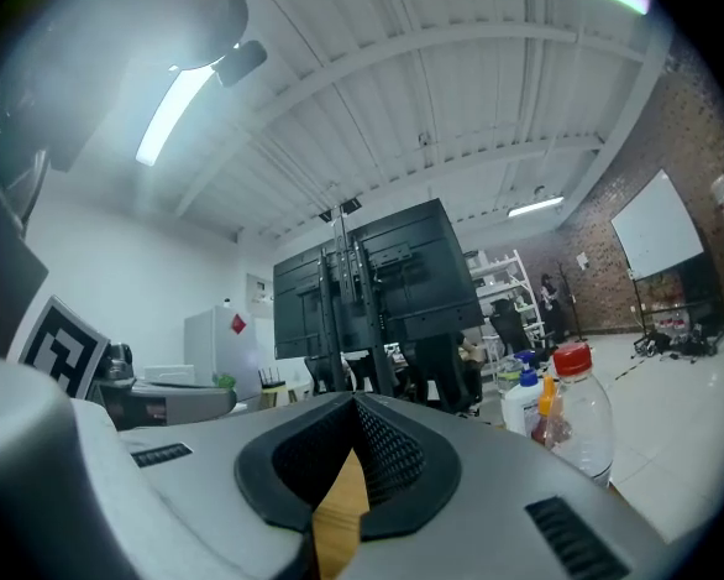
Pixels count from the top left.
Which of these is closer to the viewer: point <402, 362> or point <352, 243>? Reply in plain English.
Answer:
Weighing point <402, 362> against point <352, 243> for camera distance, the nearer is point <352, 243>.
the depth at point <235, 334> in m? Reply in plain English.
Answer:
By my estimate, point <235, 334> is 1.64 m from the camera.
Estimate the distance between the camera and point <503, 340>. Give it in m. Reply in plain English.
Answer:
Measured from the camera, point <503, 340> is 2.05 m away.
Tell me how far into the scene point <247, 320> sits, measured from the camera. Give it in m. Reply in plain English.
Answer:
The picture puts point <247, 320> at a depth of 1.85 m.
